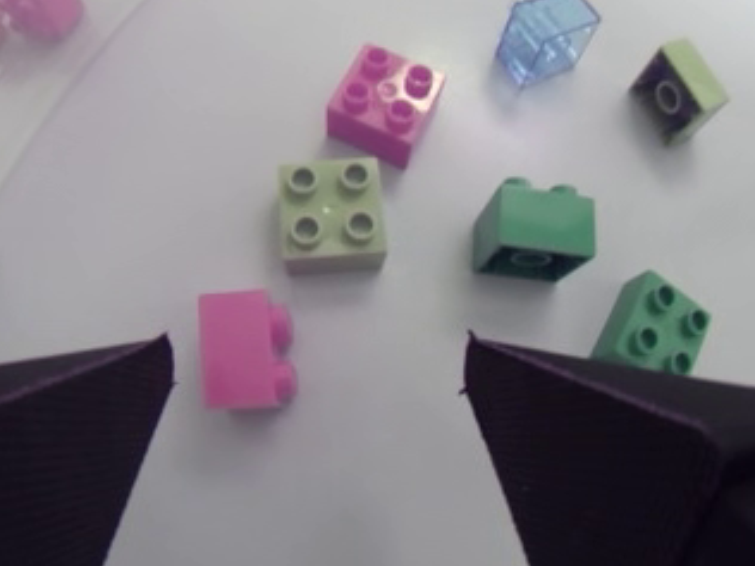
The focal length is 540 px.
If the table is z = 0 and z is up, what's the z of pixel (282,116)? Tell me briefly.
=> Pixel (282,116) is 0.0cm above the table.
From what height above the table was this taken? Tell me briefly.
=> The lens's height over the table is 17.3cm.
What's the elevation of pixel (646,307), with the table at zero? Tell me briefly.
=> Relative to the table, the height of pixel (646,307) is 1.9cm.
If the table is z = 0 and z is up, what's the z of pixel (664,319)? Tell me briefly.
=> Measured up from the table, pixel (664,319) is at 1.9cm.
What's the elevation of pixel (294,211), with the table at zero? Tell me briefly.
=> Measured up from the table, pixel (294,211) is at 1.9cm.
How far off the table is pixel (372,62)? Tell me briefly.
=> Relative to the table, the height of pixel (372,62) is 2.2cm.
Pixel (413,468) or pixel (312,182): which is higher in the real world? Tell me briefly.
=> The one that's higher is pixel (312,182).
